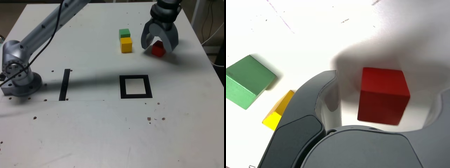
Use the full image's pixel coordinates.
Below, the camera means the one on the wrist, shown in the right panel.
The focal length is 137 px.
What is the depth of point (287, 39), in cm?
14.4
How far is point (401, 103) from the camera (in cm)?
11.4
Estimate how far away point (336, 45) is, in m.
0.137
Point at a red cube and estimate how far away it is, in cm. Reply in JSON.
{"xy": [383, 96], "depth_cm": 11.4}
